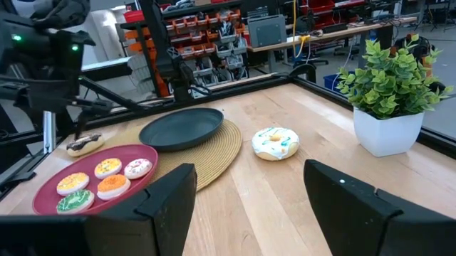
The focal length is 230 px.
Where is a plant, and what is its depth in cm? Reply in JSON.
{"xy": [388, 99], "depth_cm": 30.5}
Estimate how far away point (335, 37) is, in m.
2.474
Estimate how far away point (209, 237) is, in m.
0.270
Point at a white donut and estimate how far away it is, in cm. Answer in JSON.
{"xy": [275, 142], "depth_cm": 38.9}
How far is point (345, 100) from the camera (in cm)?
54.2
